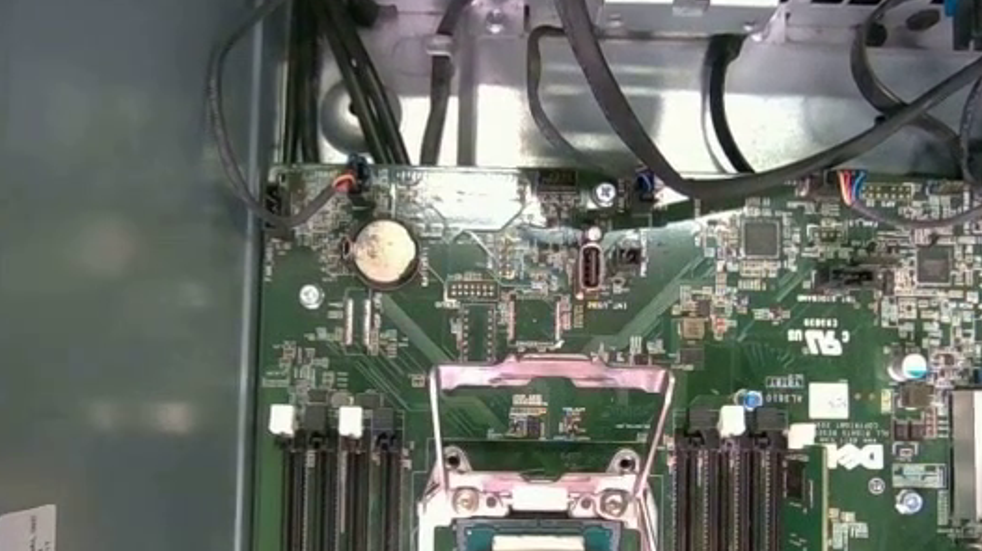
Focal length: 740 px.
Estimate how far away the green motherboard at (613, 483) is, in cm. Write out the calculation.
Actual span ≈ 22.8 cm
Opposite edges: (256, 480), (953, 486)
Span in the image = √((953 − 256)² + (486 − 480)²) = 697 px
Distance = focal length × actual span ÷ span in the image = 740 × 22.8 ÷ 697 = 24.2 cm
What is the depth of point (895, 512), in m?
0.241
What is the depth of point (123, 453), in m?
0.160
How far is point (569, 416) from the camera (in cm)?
24.0
